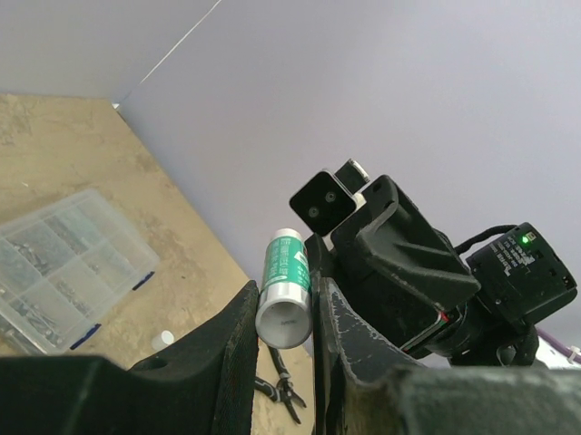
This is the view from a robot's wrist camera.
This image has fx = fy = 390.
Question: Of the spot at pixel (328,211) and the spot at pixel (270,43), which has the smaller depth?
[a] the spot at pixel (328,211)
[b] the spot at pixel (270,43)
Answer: a

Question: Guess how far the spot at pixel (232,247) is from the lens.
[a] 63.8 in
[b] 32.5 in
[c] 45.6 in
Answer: b

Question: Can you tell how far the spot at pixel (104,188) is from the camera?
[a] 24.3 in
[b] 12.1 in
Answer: a

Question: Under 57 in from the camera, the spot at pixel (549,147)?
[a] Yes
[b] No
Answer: a

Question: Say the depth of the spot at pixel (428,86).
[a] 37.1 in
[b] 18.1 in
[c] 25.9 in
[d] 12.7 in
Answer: c

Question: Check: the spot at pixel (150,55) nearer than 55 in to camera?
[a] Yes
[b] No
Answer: a

